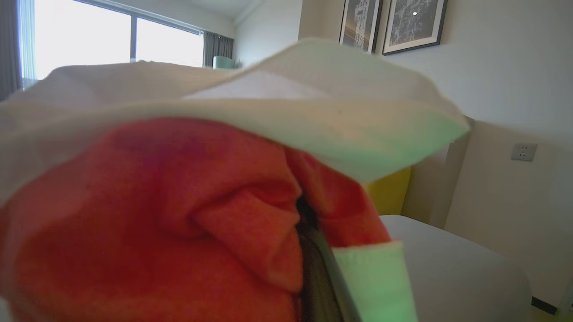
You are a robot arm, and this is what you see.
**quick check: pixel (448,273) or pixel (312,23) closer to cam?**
Pixel (448,273).

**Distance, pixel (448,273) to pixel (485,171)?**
83 cm.

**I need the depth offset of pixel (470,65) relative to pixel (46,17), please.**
-122 cm.

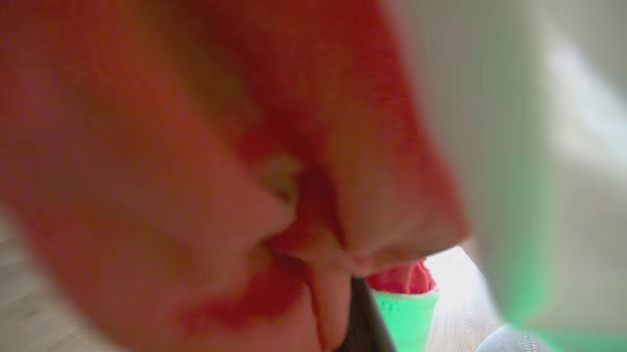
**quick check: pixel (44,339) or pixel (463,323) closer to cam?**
Pixel (44,339).

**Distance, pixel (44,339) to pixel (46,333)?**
2 cm.

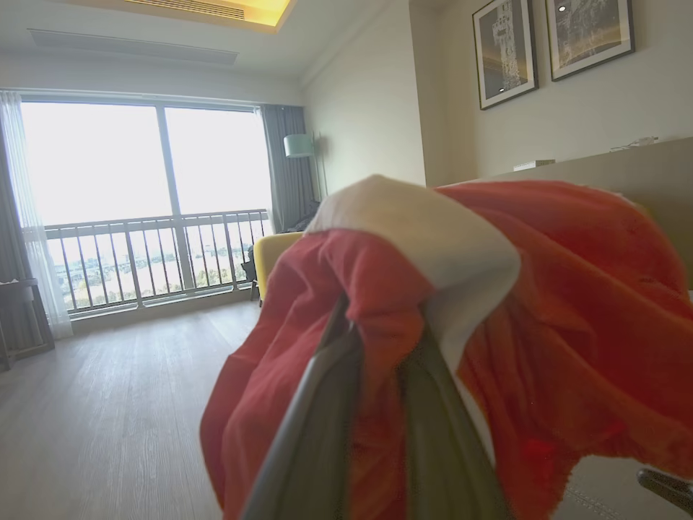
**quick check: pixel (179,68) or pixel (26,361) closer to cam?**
Pixel (26,361).

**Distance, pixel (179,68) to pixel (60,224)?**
166 cm.

